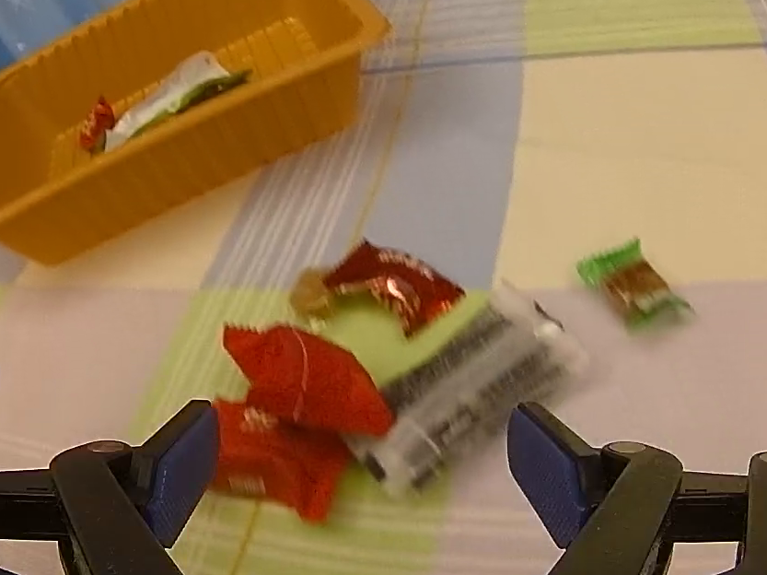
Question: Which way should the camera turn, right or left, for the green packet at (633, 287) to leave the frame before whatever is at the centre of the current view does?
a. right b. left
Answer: b

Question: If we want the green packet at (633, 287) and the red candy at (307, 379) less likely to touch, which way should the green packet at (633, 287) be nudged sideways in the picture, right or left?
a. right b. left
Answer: a

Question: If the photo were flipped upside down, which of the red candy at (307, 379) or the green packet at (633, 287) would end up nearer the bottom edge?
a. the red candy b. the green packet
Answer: b

